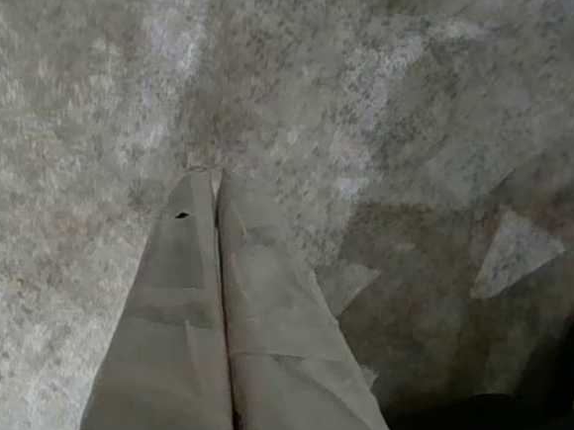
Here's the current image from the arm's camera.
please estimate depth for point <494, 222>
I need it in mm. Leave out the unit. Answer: 506
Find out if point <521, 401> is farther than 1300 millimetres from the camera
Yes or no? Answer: no
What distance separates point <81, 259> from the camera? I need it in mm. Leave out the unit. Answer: 464
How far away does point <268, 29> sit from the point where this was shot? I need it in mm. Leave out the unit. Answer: 439
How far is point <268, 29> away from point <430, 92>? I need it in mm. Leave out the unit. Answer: 120
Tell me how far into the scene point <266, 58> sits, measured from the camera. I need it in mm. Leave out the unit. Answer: 444
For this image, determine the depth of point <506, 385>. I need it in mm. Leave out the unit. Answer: 551
